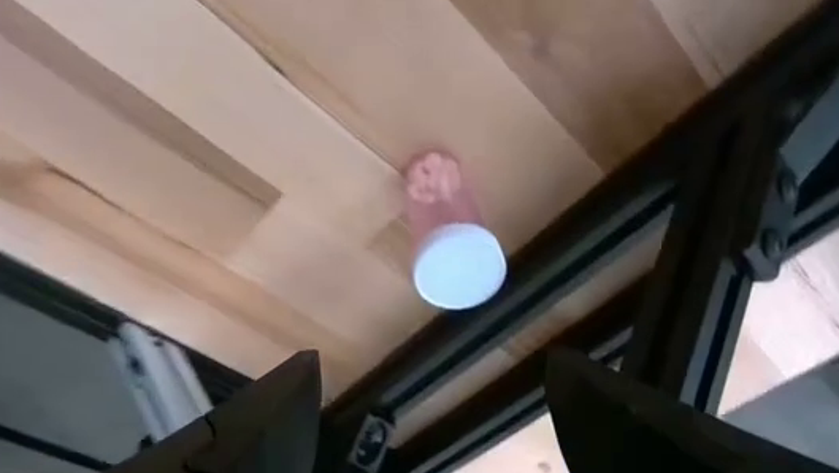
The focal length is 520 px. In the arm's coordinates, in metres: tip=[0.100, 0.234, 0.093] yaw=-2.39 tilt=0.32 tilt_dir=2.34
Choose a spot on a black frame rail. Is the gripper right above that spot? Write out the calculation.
Black frame rail: at (620, 234)
Going straight down, the gripper lands at: (431, 250)
Gap right in the picture ≈ 0.077 m
Gap up in the picture ≈ -0.026 m (measured in the arm's xy plane; from this camera angle, the point appears above the landing spot)
Picture right, in the arm's axes = (cos(yaw), sin(yaw)) = (cos(-2.39), sin(-2.39)) = (-0.731, -0.683)
Picture up, in the arm's axes = (-sin(yaw), cos(yaw)) = (0.683, -0.731)
Move = gap right × picture right + gap up × picture up = 0.077 × (-0.731, -0.683) + (-0.026) × (0.683, -0.731) = (-0.074, -0.034) m
New position = tip + move = (0.100, 0.234) + (-0.074, -0.034) = (0.026, 0.200) m
Length of the move = √((-0.074)² + (-0.034)²) = 0.081 m
Lined up (within 0.02 m)? 0.081 ≥ 0.02, so no
